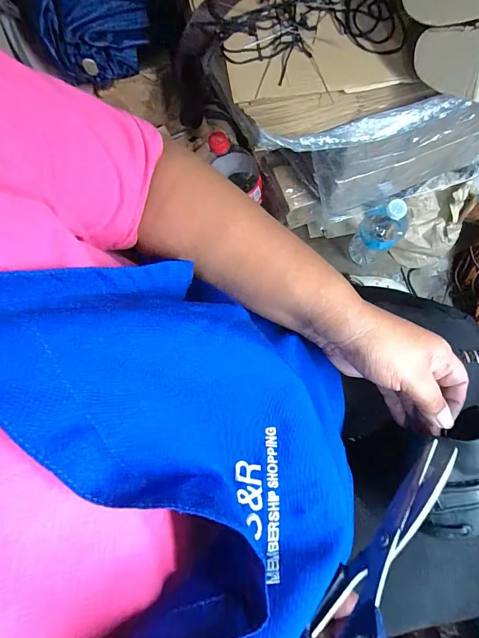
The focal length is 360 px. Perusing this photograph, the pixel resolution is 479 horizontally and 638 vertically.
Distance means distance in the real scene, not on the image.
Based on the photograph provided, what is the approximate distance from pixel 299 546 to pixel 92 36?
0.543 m

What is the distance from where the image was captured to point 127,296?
186mm

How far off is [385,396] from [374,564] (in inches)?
4.99

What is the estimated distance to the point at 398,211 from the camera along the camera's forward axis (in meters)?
0.535

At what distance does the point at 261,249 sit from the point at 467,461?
0.220 meters

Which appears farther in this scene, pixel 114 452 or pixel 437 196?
pixel 437 196

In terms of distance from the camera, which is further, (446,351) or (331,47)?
(331,47)

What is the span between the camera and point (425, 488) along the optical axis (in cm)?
23.7

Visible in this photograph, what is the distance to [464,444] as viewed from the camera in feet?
0.842

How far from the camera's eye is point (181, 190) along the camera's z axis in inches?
10.50

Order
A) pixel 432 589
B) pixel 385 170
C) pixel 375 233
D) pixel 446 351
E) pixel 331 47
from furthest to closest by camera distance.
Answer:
pixel 375 233
pixel 385 170
pixel 331 47
pixel 432 589
pixel 446 351

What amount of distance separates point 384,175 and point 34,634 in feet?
1.829

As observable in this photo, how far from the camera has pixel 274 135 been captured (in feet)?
1.235

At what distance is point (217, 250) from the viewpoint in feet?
0.873

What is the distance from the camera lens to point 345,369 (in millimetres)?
286

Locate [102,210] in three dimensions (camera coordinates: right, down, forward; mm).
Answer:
(-82, -70, 232)

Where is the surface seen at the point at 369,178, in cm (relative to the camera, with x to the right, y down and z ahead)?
(19.9, -21.5, 49.8)

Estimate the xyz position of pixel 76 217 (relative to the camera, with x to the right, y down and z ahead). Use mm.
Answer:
(-91, -61, 217)

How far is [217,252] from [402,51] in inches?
12.51

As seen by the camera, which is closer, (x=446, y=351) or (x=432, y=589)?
(x=446, y=351)

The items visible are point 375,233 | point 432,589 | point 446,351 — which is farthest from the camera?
point 375,233

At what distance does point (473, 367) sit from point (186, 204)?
12.05 inches

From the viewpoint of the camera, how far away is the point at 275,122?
370mm
